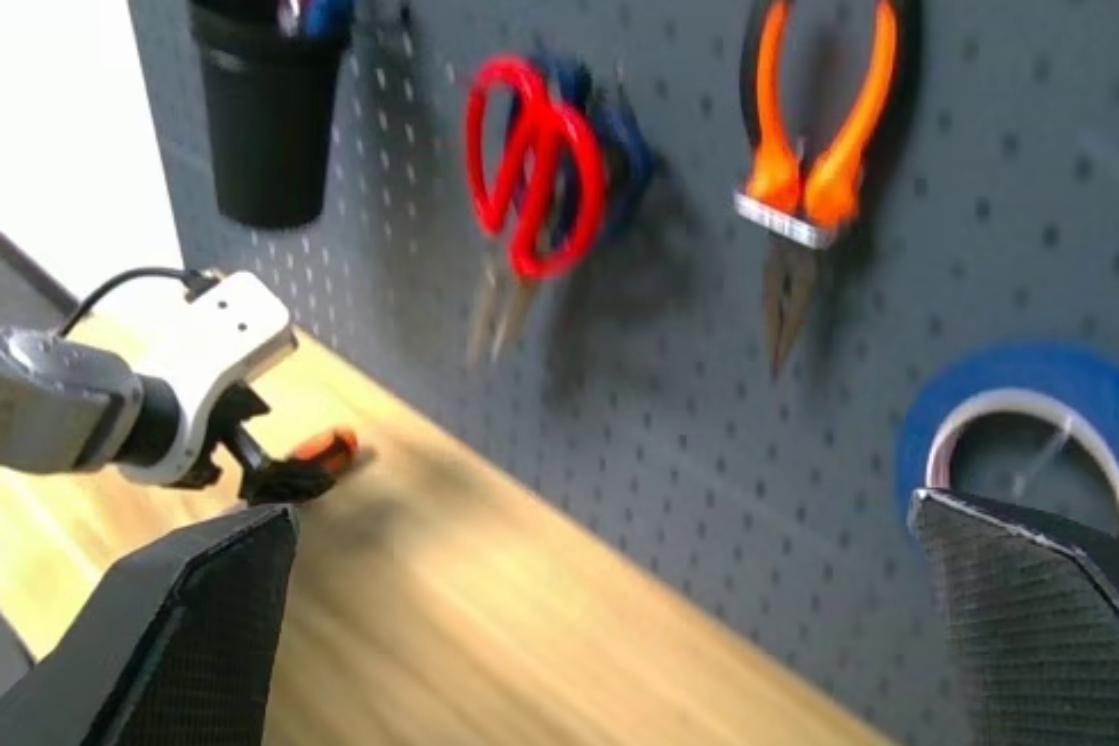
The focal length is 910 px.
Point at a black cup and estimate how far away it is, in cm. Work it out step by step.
Position in the image: (268, 81)
Opposite edges: (207, 107), (334, 88)
Apparent span = sqrt((334 - 207)^2 + (107 - 88)^2) = 128 px
Real span ≈ 6.5 cm
Distance from the camera = focal length * real span / apparent span = 910 * 6.5 / 128 = 46.2 cm
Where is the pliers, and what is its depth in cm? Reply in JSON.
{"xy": [806, 207], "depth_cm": 34.0}
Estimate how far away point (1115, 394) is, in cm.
29.1
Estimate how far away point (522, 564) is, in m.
0.561
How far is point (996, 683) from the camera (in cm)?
8.7
